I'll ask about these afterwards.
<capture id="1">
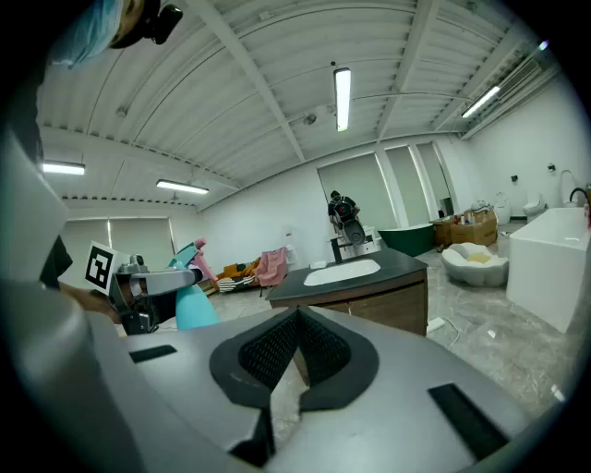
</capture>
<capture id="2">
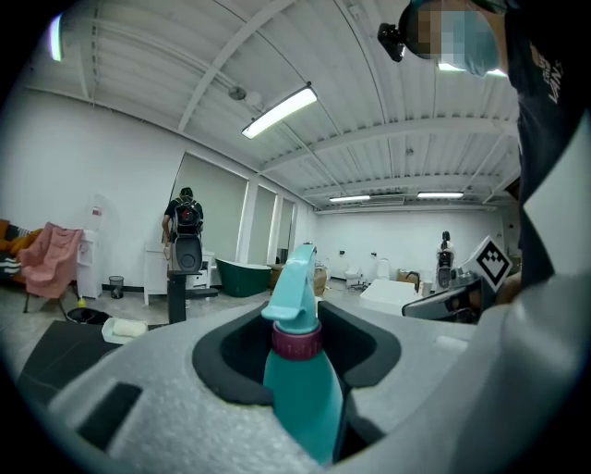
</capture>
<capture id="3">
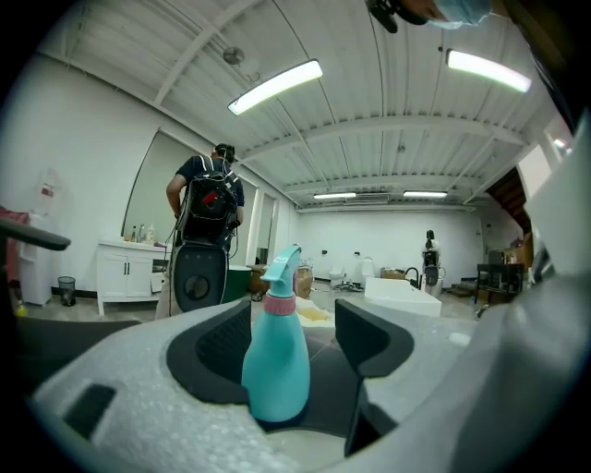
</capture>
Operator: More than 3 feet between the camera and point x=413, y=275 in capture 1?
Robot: no
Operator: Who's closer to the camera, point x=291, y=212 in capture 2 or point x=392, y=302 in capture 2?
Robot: point x=392, y=302 in capture 2
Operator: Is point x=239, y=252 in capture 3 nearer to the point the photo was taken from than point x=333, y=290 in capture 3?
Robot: yes
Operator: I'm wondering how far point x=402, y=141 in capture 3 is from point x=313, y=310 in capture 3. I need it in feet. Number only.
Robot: 10.3
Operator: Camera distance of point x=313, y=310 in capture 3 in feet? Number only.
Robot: 5.6
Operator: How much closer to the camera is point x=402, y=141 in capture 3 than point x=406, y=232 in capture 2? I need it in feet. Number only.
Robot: 6.4
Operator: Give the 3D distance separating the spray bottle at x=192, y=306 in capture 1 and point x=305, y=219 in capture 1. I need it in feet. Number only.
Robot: 10.9
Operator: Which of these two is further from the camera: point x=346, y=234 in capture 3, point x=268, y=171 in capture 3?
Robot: point x=346, y=234 in capture 3
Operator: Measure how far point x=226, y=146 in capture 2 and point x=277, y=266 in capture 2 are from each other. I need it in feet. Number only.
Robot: 9.4
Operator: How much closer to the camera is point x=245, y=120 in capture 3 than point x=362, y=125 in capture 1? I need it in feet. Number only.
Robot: 1.8
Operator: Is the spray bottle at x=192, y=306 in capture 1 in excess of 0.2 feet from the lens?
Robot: yes
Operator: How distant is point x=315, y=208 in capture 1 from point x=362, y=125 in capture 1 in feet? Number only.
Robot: 7.2
